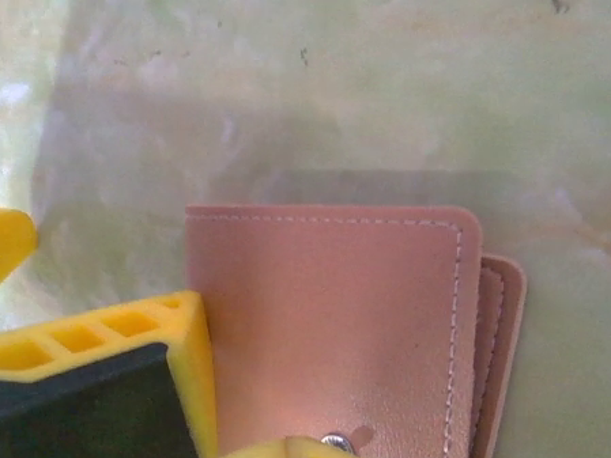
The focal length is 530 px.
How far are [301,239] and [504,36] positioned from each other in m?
0.055

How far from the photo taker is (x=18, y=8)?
19.1 cm

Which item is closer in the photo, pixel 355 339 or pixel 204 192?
pixel 355 339

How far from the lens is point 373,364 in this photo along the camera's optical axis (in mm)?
108

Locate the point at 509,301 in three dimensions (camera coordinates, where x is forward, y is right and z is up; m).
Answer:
(0.102, 0.039, -0.014)

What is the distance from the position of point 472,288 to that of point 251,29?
8.3cm

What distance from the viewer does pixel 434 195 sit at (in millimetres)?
110

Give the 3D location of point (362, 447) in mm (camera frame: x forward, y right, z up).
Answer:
(110, 12, -46)

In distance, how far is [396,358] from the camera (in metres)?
0.105

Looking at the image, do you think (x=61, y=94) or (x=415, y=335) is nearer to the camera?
(x=415, y=335)

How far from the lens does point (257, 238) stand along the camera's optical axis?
0.393ft

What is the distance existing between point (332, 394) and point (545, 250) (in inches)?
2.03

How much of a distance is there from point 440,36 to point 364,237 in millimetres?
43

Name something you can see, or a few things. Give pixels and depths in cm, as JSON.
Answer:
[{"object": "card holder", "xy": [340, 324], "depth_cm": 11.1}]

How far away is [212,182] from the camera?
14.3 cm

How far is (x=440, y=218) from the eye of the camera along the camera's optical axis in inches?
3.91

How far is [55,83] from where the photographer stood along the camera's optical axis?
181 mm

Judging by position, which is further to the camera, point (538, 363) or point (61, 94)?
point (61, 94)
